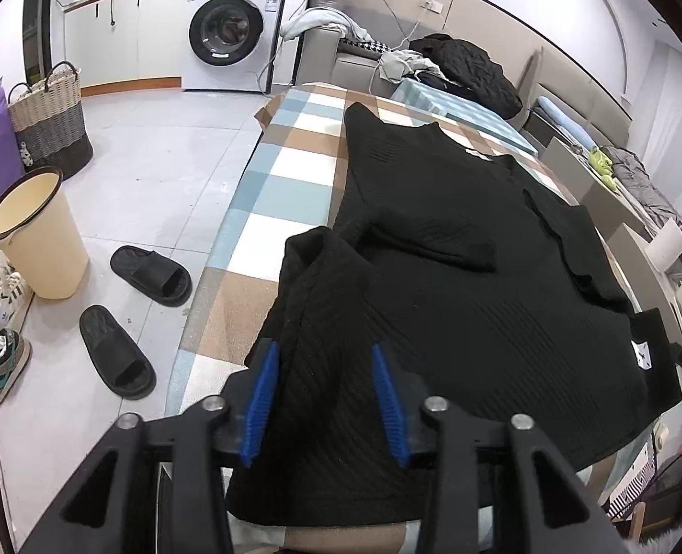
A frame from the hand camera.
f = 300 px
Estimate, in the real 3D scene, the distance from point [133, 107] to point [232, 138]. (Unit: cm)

109.2 cm

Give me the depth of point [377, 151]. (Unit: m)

0.365 m

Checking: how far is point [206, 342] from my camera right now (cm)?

18.2 cm

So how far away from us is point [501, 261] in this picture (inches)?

11.9 in

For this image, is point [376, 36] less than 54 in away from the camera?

No

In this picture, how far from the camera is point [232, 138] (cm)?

142.3 cm

